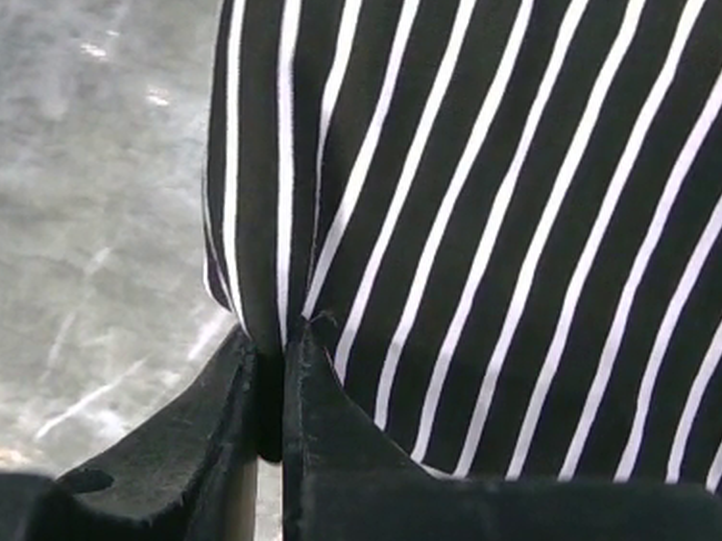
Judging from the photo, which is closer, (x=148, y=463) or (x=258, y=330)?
(x=148, y=463)

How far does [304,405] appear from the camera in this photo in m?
0.10

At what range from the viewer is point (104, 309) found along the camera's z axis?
207 millimetres

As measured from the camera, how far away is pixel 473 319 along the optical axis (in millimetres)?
165

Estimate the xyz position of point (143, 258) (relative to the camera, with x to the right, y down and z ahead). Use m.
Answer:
(-0.059, -0.003, 0.199)

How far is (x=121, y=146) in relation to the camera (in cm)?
19.0

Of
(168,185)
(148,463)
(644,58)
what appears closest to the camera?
(148,463)

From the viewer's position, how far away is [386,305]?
0.17m

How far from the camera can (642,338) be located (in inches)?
6.29

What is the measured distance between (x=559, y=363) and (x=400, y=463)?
91mm

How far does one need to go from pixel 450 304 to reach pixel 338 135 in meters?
0.04

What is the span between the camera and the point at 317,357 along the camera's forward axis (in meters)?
0.12

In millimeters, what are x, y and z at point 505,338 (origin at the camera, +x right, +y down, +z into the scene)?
(31, 15, 165)

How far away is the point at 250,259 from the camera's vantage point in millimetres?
155

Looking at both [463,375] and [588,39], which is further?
[463,375]

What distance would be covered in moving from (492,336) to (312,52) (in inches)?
2.80

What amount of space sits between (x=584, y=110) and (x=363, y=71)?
0.04 m

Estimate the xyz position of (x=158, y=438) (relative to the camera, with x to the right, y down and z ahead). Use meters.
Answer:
(-0.024, 0.020, 0.087)

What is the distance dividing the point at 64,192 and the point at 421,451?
0.12m

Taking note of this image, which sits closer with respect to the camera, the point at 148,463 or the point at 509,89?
the point at 148,463

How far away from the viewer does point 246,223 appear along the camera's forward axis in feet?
0.51

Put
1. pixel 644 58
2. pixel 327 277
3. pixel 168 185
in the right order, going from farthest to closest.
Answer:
pixel 168 185
pixel 327 277
pixel 644 58
